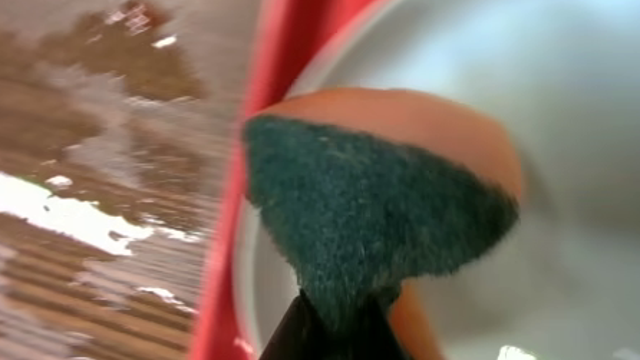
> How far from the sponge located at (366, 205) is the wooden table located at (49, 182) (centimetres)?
Approximately 12.0 centimetres.
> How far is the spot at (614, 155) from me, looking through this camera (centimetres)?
Its depth is about 11.9 centimetres.
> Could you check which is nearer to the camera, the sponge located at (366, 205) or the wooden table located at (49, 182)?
the sponge
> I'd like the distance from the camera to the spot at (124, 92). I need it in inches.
The camera is 5.4 inches from the spot at (124, 92).
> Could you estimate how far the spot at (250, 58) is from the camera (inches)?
5.1 inches or so.
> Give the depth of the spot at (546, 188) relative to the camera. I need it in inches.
It's 4.9 inches away.
